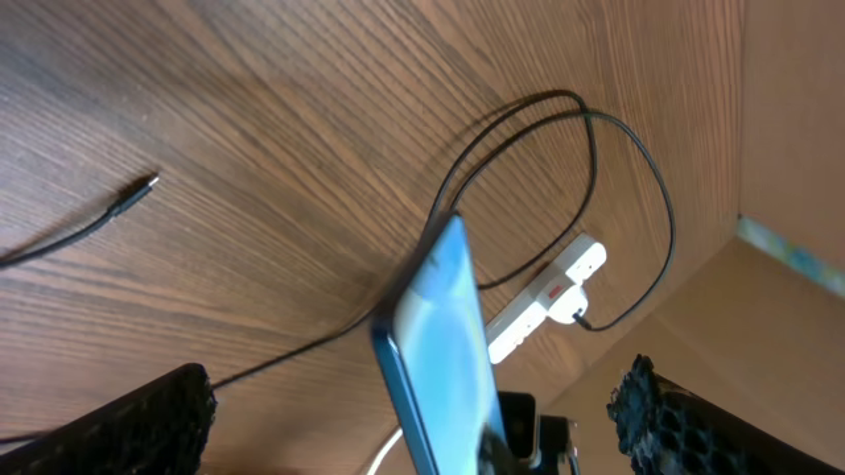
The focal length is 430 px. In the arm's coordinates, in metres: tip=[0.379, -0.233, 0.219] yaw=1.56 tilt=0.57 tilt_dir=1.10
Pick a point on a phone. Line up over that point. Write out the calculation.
Phone: pixel (429, 341)
Where the gripper would land: (380, 325)
Offset right in the image ≈ 0.017 m
Offset up in the image ≈ -0.022 m
Image right, in the arm's axes = (cos(yaw), sin(yaw)) = (cos(1.56), sin(1.56)) = (0.011, 1.000)
Image up, in the arm's axes = (-sin(yaw), cos(yaw)) = (-1.000, 0.011)
Move = offset right × image right + offset up × image up = 0.017 × (0.011, 1.000) + (-0.022) × (-1.000, 0.011) = (0.022, 0.017) m
Target = tip + move = (0.379, -0.233) + (0.022, 0.017) = (0.401, -0.216) m
Length of the move = √(0.022² + 0.017²) = 0.028 m
Lined up before moving (within 0.02 m)? 0.028 ≥ 0.02, so no
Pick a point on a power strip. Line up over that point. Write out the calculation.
Power strip: pixel (552, 297)
Where the gripper would land: (380, 325)
Offset right in the image ≈ 0.278 m
Offset up in the image ≈ -0.288 m, ignoring height (the point only appears above the landing spot because of the viewpoint)
Image right, in the arm's axes = (cos(yaw), sin(yaw)) = (cos(1.56), sin(1.56)) = (0.011, 1.000)
Image up, in the arm's axes = (-sin(yaw), cos(yaw)) = (-1.000, 0.011)
Move = offset right × image right + offset up × image up = 0.278 × (0.011, 1.000) + (-0.288) × (-1.000, 0.011) = (0.291, 0.275) m
Target = tip + move = (0.379, -0.233) + (0.291, 0.275) = (0.670, 0.042) m
Length of the move = √(0.291² + 0.275²) = 0.400 m
Lined up before moving (within 0.02 m)? 0.400 ≥ 0.02, so no
